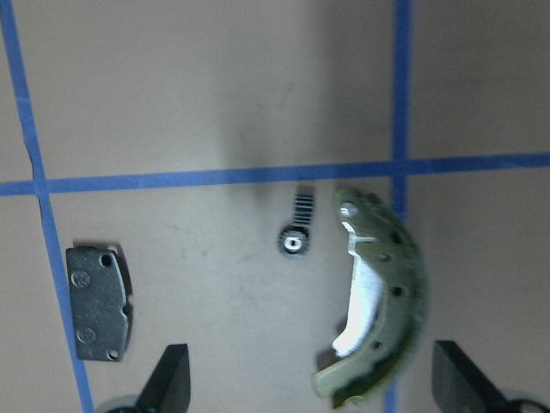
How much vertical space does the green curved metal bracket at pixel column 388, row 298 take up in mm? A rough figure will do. It's 29 mm tall.
